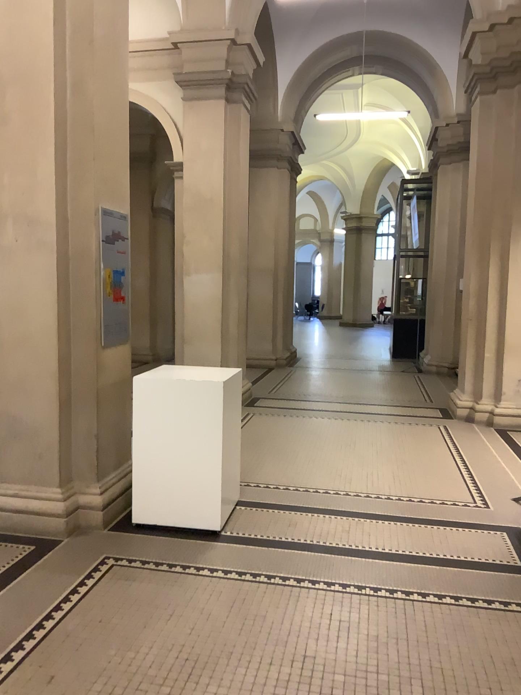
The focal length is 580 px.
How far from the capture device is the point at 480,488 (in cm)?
453

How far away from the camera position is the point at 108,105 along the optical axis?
12.3 feet

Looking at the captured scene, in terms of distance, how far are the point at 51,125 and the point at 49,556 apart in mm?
2557

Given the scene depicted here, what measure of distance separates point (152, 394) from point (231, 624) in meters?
1.52

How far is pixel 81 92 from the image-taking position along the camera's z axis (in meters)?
3.60

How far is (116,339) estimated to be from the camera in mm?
4004

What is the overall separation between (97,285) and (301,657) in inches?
99.7

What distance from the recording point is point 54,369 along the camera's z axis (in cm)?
370

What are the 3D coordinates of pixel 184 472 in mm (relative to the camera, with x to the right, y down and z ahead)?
(-481, 849, 3721)

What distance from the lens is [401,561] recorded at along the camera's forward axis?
11.0 feet

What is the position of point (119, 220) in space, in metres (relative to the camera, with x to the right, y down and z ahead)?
(-0.94, -0.81, 3.90)

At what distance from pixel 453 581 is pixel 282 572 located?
928 mm

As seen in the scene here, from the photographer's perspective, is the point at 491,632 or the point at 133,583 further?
the point at 133,583

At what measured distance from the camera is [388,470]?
4.93 meters

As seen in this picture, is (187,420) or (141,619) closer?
(141,619)

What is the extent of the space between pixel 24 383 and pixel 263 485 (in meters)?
1.96

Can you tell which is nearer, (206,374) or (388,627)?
(388,627)

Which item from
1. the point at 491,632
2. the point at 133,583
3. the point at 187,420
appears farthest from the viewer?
the point at 187,420

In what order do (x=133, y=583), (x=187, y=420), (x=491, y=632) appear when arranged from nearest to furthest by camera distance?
(x=491, y=632)
(x=133, y=583)
(x=187, y=420)

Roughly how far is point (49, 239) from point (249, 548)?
2.27m

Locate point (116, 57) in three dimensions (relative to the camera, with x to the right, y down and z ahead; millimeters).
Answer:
(-913, -1808, 3711)

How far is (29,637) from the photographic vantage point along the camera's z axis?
256 centimetres

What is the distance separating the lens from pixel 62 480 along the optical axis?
375cm
